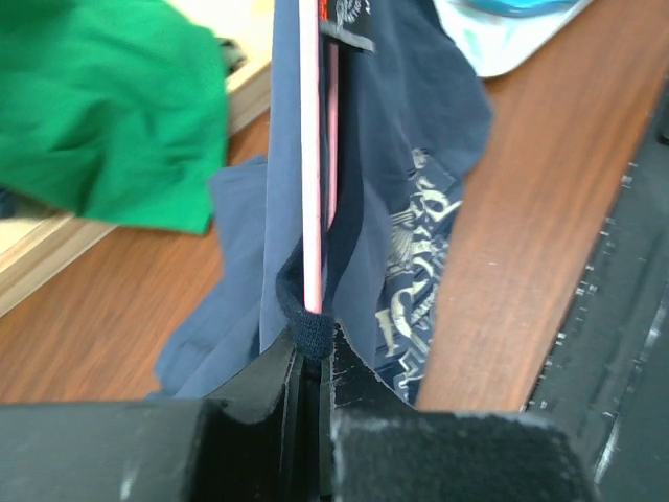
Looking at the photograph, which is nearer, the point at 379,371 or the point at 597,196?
the point at 379,371

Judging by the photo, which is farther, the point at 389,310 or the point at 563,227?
the point at 563,227

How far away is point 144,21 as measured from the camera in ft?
1.311

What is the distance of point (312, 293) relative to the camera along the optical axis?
109mm

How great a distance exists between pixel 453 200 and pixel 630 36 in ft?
0.825

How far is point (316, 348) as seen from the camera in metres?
0.103

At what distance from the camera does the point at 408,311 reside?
0.336 m

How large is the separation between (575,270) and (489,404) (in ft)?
0.449

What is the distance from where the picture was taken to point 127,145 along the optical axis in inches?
14.66

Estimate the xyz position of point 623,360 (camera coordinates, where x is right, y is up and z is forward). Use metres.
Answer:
(0.226, -0.085, 0.323)

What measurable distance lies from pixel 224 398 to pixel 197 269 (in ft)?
1.152

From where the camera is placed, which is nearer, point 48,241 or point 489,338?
point 489,338

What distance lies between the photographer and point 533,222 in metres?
0.365

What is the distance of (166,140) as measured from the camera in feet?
1.245

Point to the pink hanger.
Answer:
[310, 157]

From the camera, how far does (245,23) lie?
466mm

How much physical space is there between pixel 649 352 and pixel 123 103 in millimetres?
493

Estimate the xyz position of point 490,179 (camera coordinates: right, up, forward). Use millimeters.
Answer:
(140, 70, 381)
